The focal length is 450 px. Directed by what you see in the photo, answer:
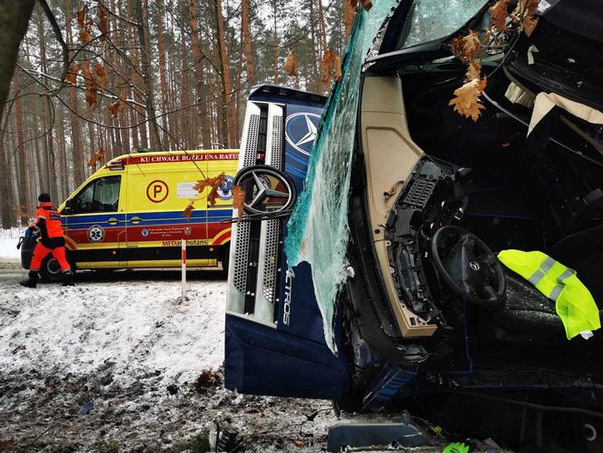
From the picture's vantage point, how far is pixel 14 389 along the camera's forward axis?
4855mm

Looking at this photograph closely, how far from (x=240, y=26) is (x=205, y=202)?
7.60m

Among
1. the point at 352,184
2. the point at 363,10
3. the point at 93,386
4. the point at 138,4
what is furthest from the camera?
the point at 138,4

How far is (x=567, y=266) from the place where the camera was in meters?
2.47

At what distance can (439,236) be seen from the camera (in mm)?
2477

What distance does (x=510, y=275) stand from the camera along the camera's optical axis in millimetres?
2477

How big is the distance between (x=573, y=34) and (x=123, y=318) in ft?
19.2

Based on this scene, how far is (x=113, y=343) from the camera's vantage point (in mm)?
5629

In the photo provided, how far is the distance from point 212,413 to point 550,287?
309 centimetres

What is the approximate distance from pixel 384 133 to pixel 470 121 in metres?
0.65

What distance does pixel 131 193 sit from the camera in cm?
882

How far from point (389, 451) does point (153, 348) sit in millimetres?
4014

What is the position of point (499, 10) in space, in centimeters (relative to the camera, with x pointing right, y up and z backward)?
(91, 100, -209)

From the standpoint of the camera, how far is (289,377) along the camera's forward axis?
2549 mm

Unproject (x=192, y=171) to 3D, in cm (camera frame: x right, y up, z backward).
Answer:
(-210, 105, -864)

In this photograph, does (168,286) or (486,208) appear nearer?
(486,208)

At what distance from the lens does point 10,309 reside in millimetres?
6398

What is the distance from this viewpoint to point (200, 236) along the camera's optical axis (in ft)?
28.1

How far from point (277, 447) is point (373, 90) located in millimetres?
2548

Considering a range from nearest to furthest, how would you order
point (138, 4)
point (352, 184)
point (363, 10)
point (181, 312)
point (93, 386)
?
point (363, 10) < point (352, 184) < point (93, 386) < point (181, 312) < point (138, 4)

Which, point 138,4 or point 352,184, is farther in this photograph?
point 138,4

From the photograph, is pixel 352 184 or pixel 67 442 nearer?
pixel 352 184

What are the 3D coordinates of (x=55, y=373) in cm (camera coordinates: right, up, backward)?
(-282, -168, -517)
